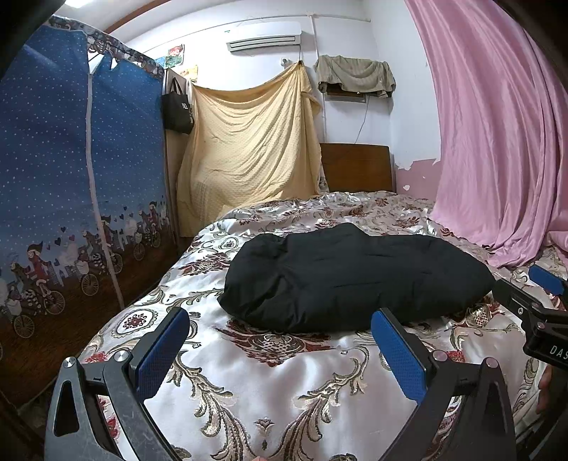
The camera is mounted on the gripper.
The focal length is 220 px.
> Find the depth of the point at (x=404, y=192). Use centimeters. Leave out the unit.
177.3
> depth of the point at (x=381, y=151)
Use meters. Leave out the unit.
1.827
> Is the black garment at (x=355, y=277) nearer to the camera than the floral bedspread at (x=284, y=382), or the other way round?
floral bedspread
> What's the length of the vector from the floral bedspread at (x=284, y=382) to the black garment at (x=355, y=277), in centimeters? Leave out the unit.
19.7
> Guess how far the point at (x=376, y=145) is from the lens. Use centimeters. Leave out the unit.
181.9
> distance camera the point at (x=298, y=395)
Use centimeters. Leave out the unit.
14.6
